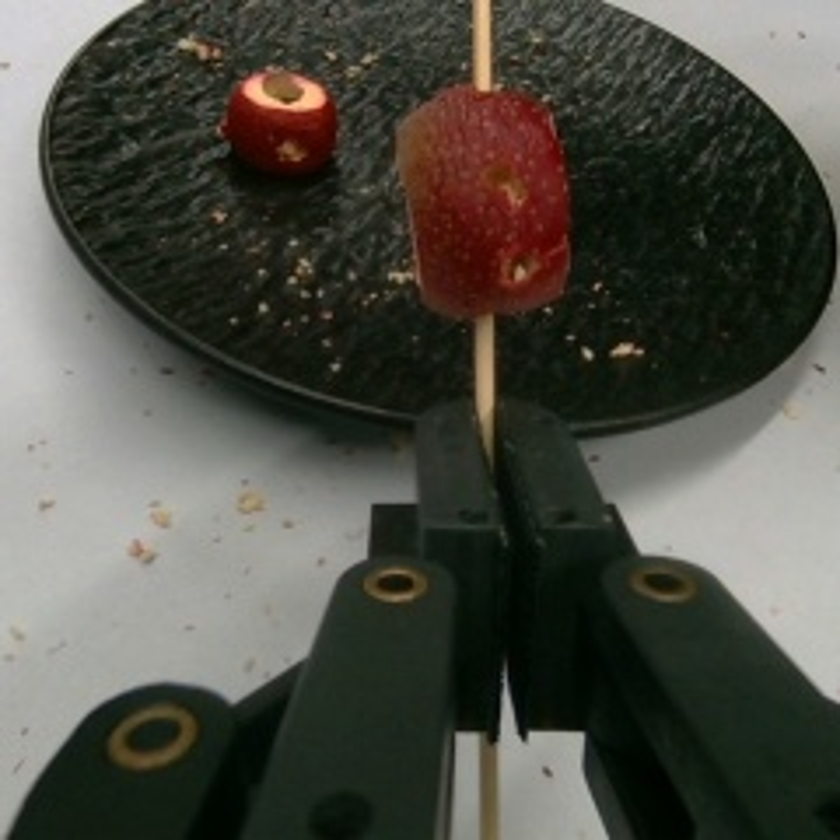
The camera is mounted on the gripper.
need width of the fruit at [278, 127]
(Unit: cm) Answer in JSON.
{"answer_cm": 2.7}
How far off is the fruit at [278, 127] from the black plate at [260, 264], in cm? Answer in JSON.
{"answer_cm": 4.1}
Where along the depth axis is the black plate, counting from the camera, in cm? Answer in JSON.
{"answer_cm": 17.7}
